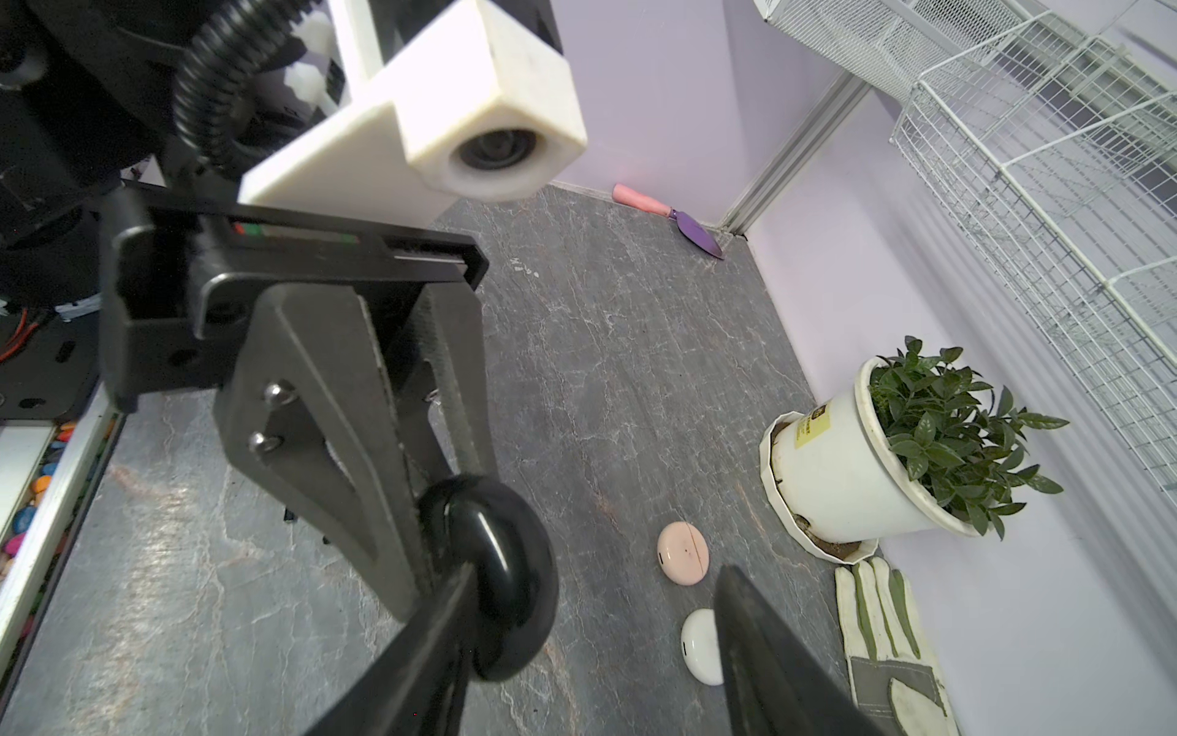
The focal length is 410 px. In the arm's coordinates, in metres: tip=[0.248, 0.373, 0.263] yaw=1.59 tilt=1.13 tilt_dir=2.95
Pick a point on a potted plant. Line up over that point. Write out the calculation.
Potted plant: at (905, 453)
Going straight down, the gripper lands at: (564, 598)
Offset right in the image ≈ 0.300 m
Offset up in the image ≈ 0.110 m
Image right, in the arm's axes = (cos(yaw), sin(yaw)) = (cos(1.59), sin(1.59)) = (-0.019, 1.000)
Image up, in the arm's axes = (-sin(yaw), cos(yaw)) = (-1.000, -0.019)
Move = offset right * image right + offset up * image up = 0.300 * (-0.019, 1.000) + 0.110 * (-1.000, -0.019) = (-0.116, 0.298) m
Goal = tip + move = (0.248, 0.373) + (-0.116, 0.298) = (0.132, 0.671) m
Length of the move = sqrt((-0.116)^2 + 0.298^2) = 0.320 m
Already lined up (within 0.02 m)? 0.320 >= 0.02, so no
